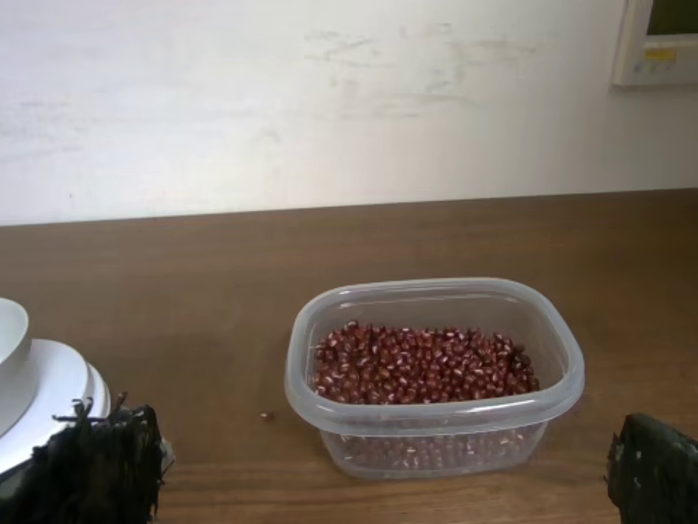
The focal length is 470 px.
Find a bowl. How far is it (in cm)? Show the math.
Position in the image: (418, 441)
Opposite edges: (285, 385), (583, 371)
Span in pixels = sqrt((583 - 285)**2 + (385 - 371)**2) = 298 px
Real span ~ 15.3 cm
Distance from the camera = focal length * real span / span in pixels = 470 * 15.3 / 298 = 24.1 cm
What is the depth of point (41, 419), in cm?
27.0
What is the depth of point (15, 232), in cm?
58.5
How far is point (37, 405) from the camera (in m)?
0.28
